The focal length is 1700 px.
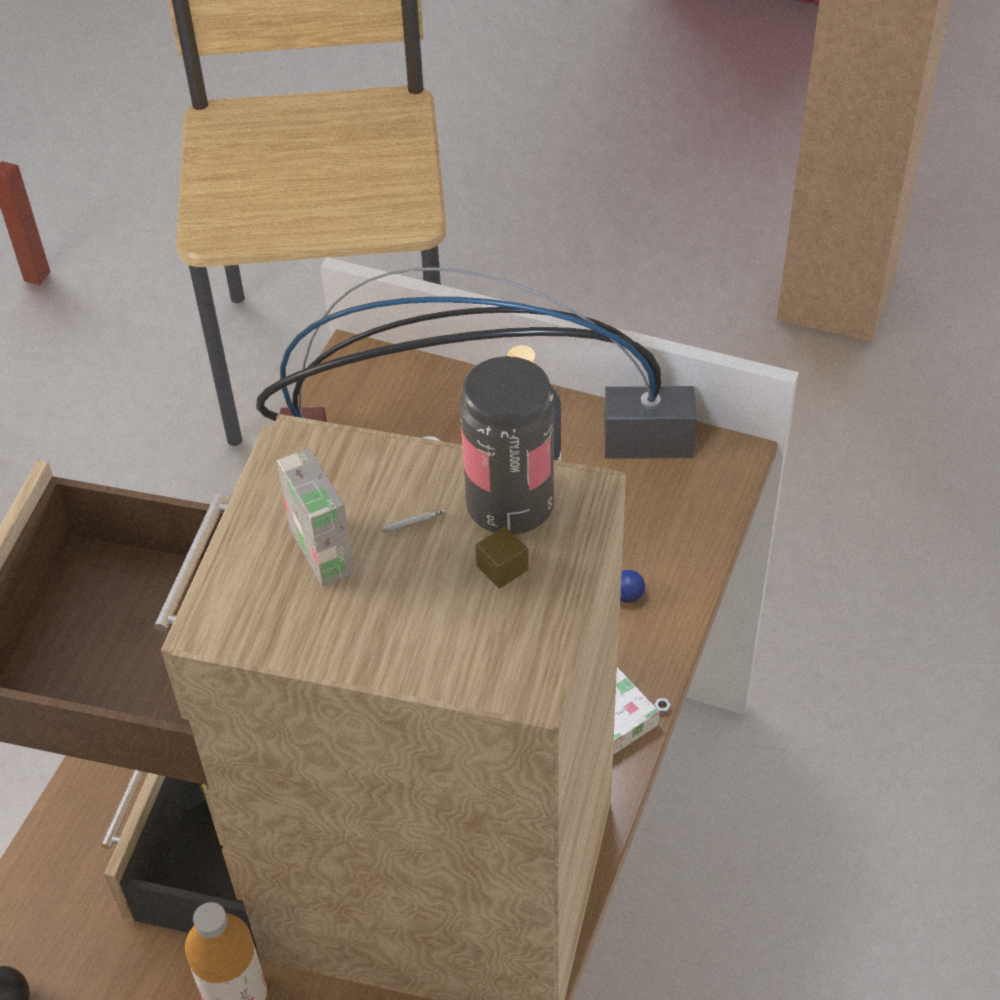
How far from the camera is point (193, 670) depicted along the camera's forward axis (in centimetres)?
135.0

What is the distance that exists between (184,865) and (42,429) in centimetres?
149.4

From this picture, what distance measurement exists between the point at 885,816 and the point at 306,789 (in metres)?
1.356

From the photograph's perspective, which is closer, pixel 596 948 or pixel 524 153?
pixel 596 948

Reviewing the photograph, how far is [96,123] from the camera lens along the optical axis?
146.43 inches

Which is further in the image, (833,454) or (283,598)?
(833,454)

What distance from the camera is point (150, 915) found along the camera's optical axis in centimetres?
176.2

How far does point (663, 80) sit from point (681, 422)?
1835 mm

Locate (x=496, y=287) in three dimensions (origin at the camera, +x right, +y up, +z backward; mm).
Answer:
(-7, 418, -3344)

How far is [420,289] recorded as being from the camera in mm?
2246

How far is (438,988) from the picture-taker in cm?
169.9

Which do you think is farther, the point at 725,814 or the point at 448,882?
the point at 725,814

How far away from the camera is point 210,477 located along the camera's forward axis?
3.040 m

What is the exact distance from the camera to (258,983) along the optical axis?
1678 millimetres

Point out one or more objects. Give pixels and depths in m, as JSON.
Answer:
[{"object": "plug", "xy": [411, 521], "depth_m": 1.415}, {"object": "box", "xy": [316, 516], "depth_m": 1.315}]

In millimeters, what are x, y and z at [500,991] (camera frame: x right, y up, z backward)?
(0, -482, -1668)

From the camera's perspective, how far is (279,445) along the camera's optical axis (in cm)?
148.3

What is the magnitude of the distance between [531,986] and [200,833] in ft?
1.388
